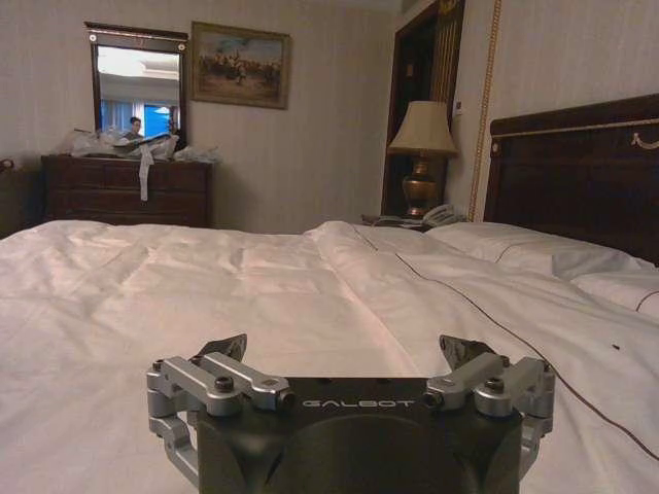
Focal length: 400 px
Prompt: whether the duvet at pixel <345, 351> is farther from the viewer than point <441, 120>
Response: nope

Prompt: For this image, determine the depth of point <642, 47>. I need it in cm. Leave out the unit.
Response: 141.6

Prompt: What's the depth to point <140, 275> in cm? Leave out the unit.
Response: 102.9

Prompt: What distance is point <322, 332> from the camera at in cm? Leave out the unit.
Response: 73.7

